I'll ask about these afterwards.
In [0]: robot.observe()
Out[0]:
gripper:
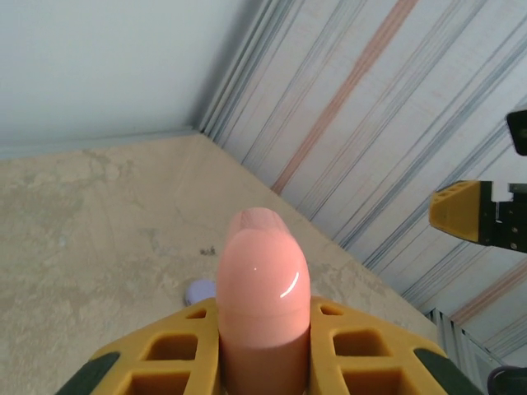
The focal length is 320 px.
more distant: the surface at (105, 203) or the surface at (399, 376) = The surface at (105, 203)
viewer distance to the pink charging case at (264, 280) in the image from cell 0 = 6.6 cm
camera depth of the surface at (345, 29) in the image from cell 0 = 70.1 cm
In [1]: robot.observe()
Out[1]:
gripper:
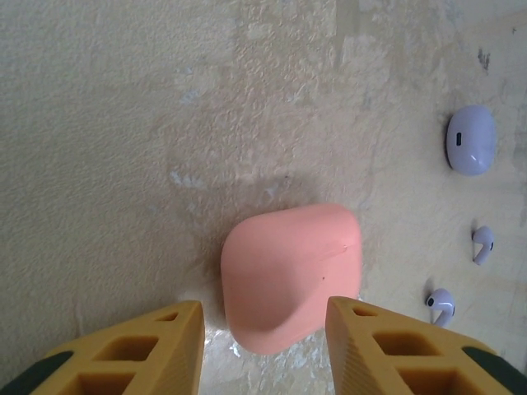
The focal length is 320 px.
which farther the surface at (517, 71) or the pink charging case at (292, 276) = The surface at (517, 71)
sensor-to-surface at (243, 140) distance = 11.2 cm
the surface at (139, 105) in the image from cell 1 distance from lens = 8.8 cm
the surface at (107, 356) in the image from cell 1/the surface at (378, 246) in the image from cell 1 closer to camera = The surface at (107, 356) in the image from cell 1
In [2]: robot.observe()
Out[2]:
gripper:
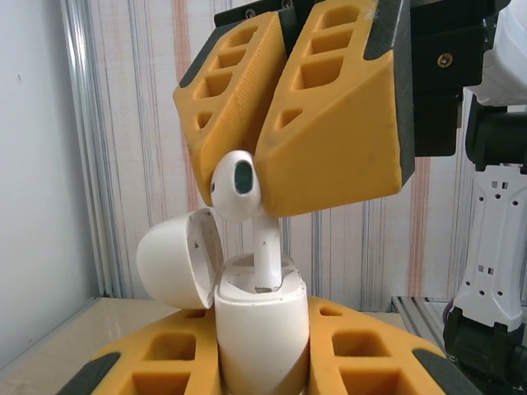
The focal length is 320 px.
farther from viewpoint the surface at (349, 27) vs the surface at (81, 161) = The surface at (81, 161)
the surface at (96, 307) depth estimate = 76.4 cm
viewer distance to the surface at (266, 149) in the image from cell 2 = 6.6 cm
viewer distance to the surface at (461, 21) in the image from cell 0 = 61.5 cm
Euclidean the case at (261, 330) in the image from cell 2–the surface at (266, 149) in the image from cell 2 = 3.6 cm
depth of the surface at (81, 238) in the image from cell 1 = 8.0 cm
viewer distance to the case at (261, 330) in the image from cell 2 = 6.3 cm
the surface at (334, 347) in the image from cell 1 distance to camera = 8.3 cm
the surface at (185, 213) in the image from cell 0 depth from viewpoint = 54.6 cm
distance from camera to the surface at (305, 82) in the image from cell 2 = 8.0 cm
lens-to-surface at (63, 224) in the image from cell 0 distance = 40.1 cm
